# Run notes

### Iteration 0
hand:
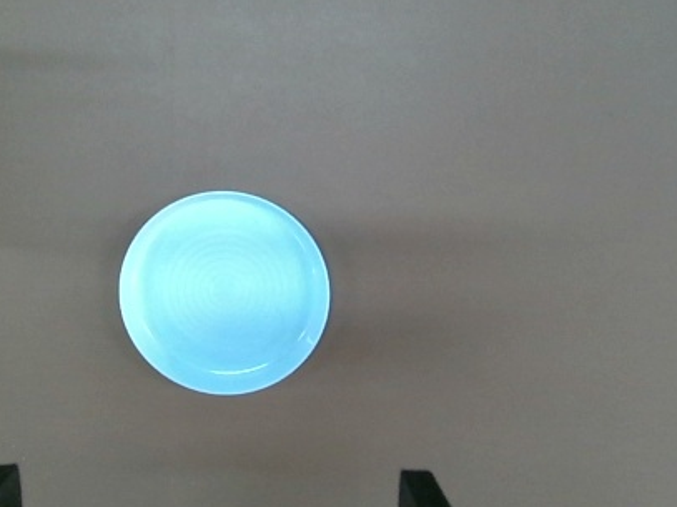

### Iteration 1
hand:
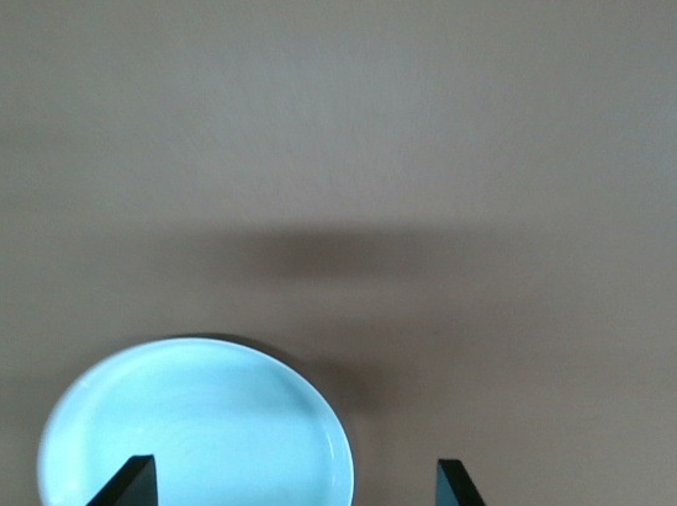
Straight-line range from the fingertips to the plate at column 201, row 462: 162 millimetres.
